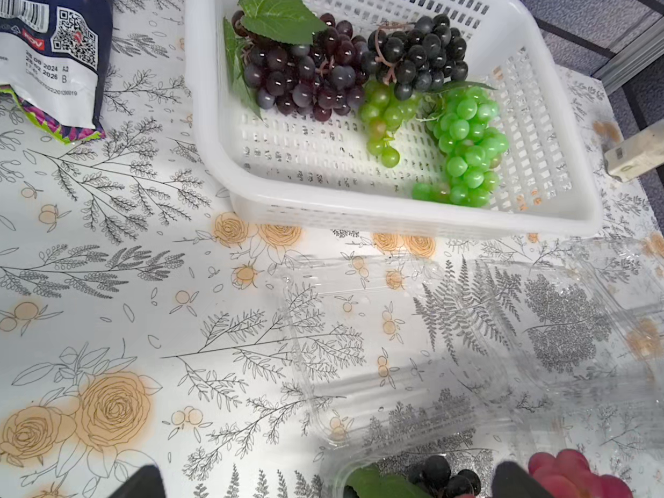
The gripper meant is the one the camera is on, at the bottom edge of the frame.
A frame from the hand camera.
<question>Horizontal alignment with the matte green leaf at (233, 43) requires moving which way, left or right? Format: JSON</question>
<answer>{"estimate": "left"}</answer>
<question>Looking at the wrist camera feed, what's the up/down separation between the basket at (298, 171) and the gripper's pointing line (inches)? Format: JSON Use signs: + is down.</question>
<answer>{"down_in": -0.6}</answer>
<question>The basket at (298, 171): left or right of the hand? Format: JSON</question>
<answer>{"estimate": "left"}</answer>
